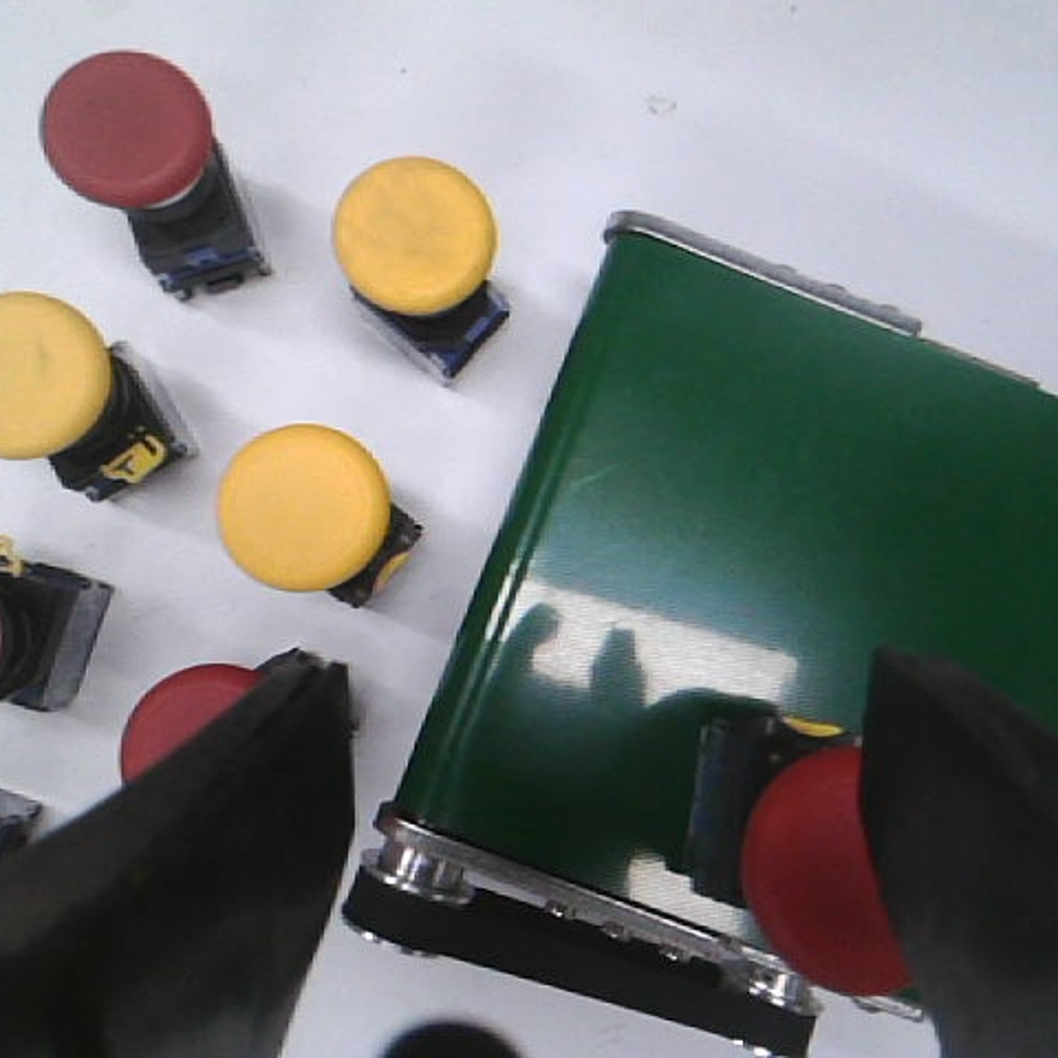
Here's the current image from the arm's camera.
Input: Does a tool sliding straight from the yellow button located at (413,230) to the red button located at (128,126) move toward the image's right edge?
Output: no
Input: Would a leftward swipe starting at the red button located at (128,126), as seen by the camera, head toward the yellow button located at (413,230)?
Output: no
